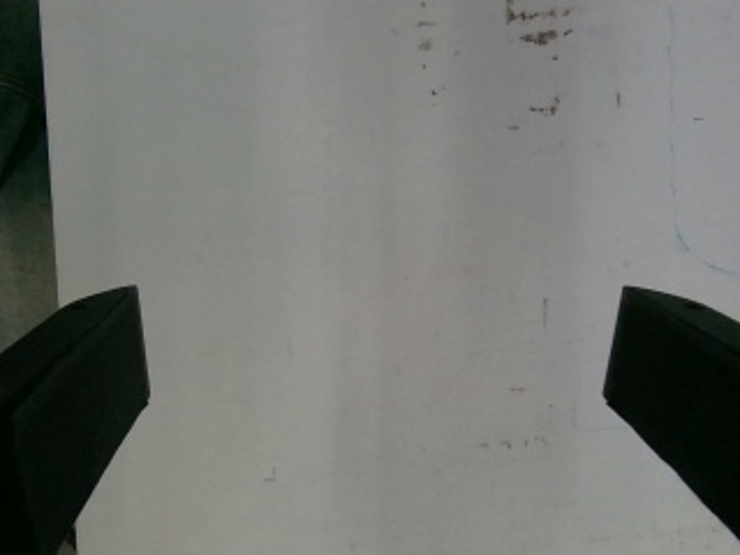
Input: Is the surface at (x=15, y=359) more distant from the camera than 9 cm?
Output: no
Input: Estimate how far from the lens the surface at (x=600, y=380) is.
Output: 25.4 cm
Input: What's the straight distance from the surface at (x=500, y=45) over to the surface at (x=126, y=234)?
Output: 20.1 cm
